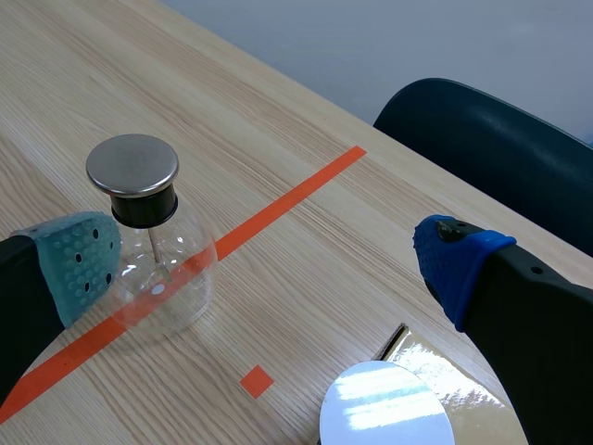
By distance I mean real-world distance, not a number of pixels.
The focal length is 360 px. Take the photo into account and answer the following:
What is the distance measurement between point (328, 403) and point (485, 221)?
1.187 ft

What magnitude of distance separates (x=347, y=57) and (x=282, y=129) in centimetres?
45.1

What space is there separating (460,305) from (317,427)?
8.94 inches

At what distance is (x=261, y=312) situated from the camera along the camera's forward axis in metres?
0.326

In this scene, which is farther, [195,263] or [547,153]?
[547,153]

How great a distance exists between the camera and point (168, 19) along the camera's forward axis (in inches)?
26.01

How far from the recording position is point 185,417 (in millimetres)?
262

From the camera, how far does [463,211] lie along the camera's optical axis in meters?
0.462

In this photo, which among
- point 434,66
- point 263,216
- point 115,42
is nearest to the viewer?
point 263,216

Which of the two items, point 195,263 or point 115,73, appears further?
point 115,73

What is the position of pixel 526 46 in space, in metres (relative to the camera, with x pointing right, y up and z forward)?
(0.431, 0.333, 0.687)

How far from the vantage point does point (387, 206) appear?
1.449ft

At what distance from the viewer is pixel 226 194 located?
40.7cm

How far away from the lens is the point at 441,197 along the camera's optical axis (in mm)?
471

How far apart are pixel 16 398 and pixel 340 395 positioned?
0.231 metres

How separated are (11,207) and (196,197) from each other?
17.5 centimetres

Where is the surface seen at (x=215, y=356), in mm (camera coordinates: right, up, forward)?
(-71, -111, 294)

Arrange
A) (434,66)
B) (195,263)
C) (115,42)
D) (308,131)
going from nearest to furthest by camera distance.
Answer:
(195,263), (308,131), (115,42), (434,66)

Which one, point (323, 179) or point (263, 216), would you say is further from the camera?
point (323, 179)

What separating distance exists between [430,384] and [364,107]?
729mm

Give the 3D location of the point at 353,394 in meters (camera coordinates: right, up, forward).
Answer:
(0.028, -0.094, 0.194)

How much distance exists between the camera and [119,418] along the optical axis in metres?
0.255

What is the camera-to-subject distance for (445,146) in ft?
1.780
